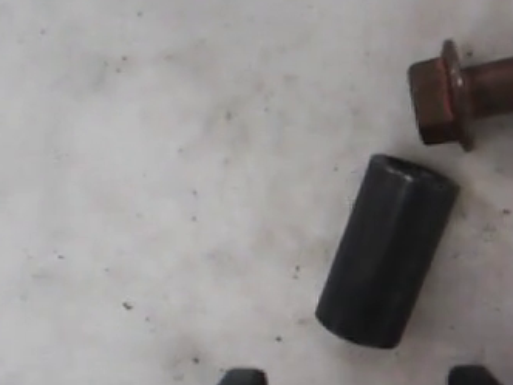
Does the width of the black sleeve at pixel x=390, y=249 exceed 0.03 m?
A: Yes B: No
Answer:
B: No
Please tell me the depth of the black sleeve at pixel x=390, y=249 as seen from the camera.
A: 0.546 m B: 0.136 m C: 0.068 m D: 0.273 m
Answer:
B: 0.136 m
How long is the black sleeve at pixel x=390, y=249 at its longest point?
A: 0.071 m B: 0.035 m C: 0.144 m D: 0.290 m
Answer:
B: 0.035 m
